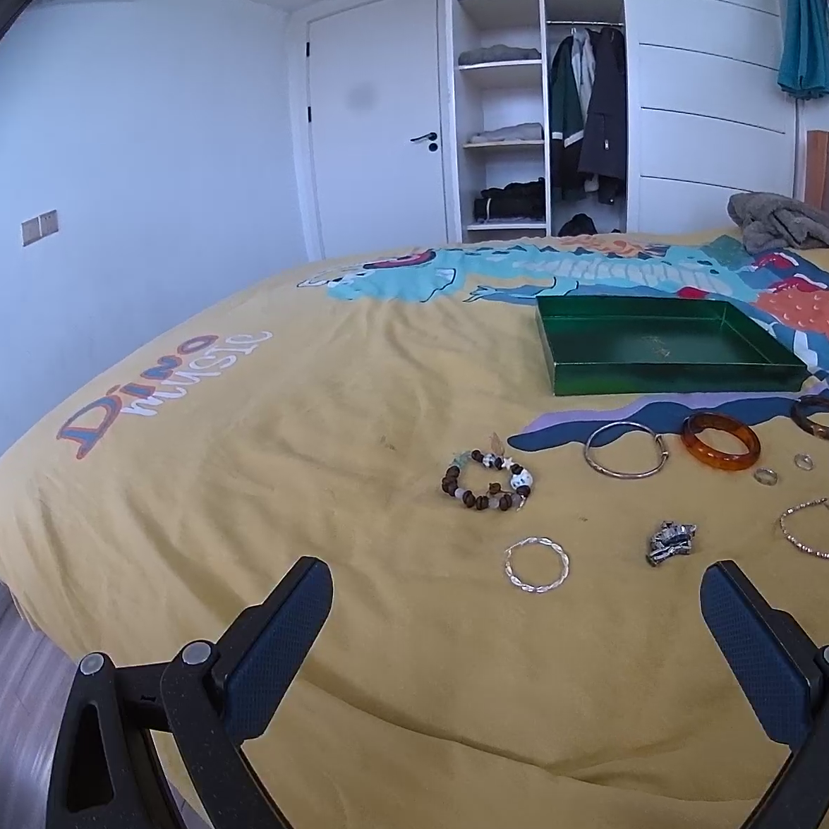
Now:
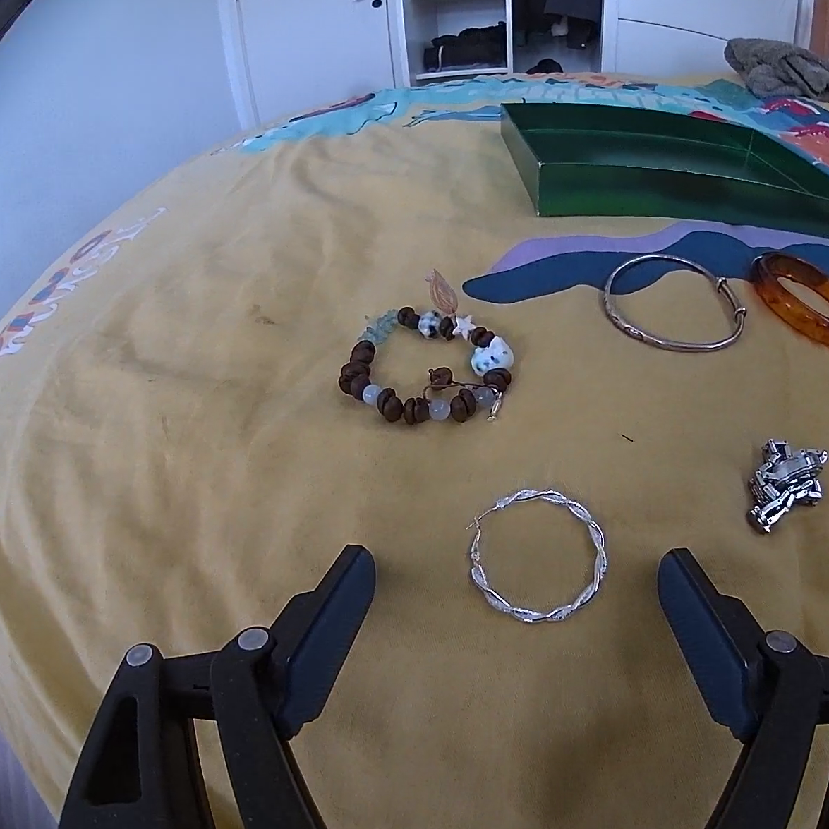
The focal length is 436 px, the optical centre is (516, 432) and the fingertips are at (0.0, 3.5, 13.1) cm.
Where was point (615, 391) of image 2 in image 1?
[583, 498]
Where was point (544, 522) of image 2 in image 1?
[540, 551]
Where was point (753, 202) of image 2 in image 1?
[703, 374]
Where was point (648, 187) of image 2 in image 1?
[627, 373]
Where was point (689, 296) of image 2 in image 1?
[636, 446]
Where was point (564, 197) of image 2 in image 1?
[570, 382]
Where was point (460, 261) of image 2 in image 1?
[505, 425]
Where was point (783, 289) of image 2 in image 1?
[696, 439]
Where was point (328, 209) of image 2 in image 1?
[417, 374]
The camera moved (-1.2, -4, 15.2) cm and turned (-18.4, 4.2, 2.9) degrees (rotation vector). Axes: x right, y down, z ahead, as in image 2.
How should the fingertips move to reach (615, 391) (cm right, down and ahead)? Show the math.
Same point in image 1: (583, 498)
Lens distortion: small
Without the rotation = (583, 498) rotated by (18.4, -4.2, -2.9) degrees = (550, 354)
Parallax in x = 550 − 615 = -65 px
Pixels from centre = 550 − 516 = 34 px
Depth = (focal length × move right − pixels from centre × move ahead) / parallax = (436 × (-1.2) − 34 × 15.2) / (-65) = (-523.2 − 516.8) / (-65) = -1040 / (-65) = 16.0 cm
Right of the camera = (x − centre x) × depth / focal length = (615 − 516) × 16.0 / 436 = 3.6 cm
Down from the camera = (y − centre y) × depth / focal length = (391 − 432) × 16.0 / 436 = -1.5 cm
From the fingertips = (right, down, depth) − fingertips = (3.6, -1.5, 16.0) − (0.0, 3.5, 13.1) = (3.6, -5.0, 2.9) cm
Would the fingertips close on that exact spot? no
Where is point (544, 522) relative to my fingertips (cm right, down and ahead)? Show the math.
Same point in image 1: (540, 551)
Lens distortion: small
Without the rotation = (540, 551) rotated by (18.4, -4.2, -2.9) degrees = (510, 408)
Parallax in y = 408 − 522 = -114 px
Pixels from centre = 408 − 432 = -24 px
Depth = (focal length × move down − pixels from centre × move ahead) / parallax = (436 × (-4) − (-24) × 15.2) / (-114) = (-1744 − (-364.8)) / (-114) = -1379.2 / (-114) = 12.1 cm
Right of the camera = (x − centre x) × depth / focal length = (544 − 516) × 12.1 / 436 = 0.8 cm
Down from the camera = (y − centre y) × depth / focal length = (522 − 432) × 12.1 / 436 = 2.5 cm
From the fingertips = (right, down, depth) − fingertips = (0.8, 2.5, 12.1) − (0.0, 3.5, 13.1) = (0.8, -1.0, -1.0) cm
Would the fingertips close on that exact spot? maybe
